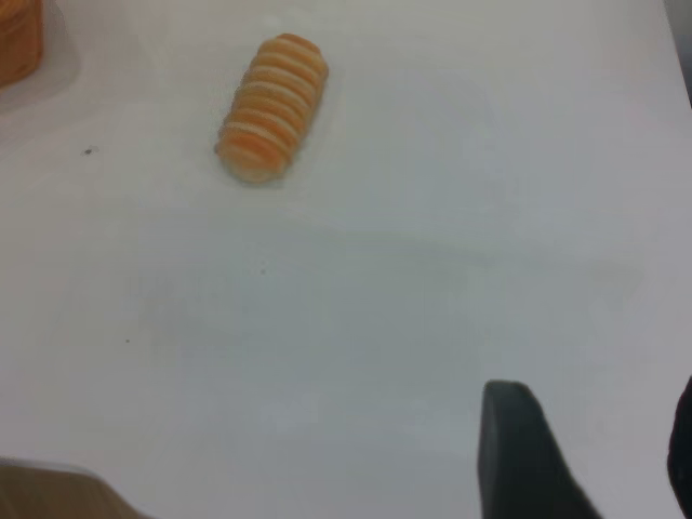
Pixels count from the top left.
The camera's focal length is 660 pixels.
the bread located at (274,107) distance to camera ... 51.0 cm
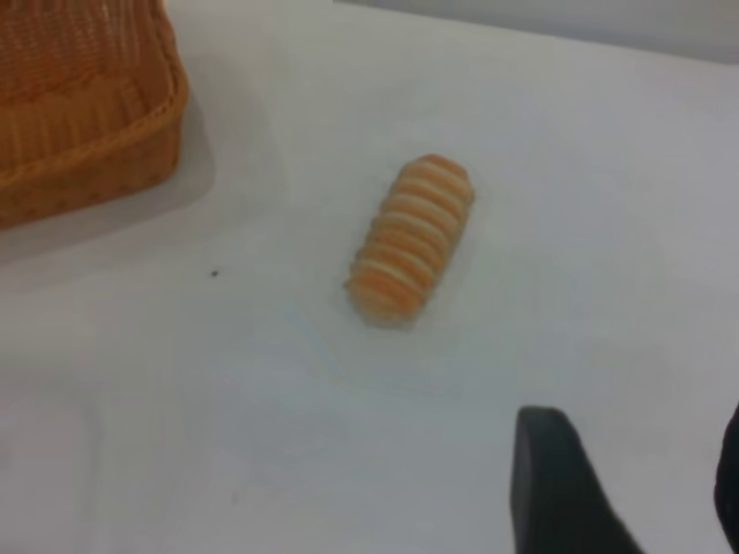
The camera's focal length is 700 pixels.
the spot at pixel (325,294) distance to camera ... 52.4 cm
